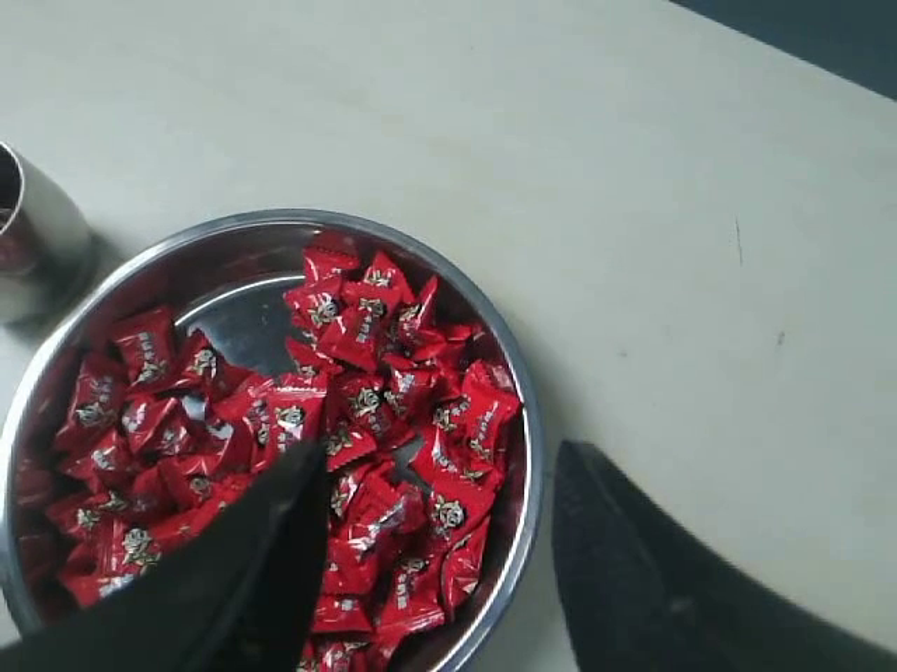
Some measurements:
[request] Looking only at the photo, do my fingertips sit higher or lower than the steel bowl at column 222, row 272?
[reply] Lower
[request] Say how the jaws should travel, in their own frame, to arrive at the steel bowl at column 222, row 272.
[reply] 11 centimeters left / 3 centimeters down / 23 centimeters forward
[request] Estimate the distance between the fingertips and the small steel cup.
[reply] 27 centimeters
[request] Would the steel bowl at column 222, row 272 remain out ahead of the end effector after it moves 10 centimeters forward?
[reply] Yep
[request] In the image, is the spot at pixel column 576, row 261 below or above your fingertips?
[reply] Above
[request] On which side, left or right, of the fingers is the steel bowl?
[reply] Left
